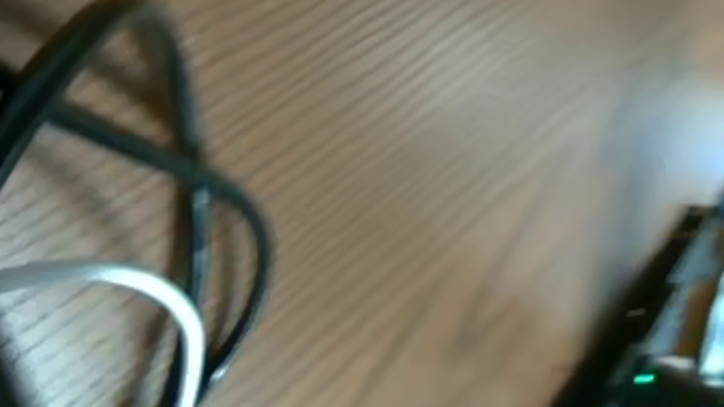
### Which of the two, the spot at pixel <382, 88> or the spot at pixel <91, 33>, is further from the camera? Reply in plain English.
Probably the spot at pixel <382, 88>.

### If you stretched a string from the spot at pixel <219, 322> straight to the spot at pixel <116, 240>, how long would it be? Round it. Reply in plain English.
About 4cm, straight-line.

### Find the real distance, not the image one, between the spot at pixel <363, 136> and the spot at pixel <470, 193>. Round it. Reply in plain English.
It's about 8cm.

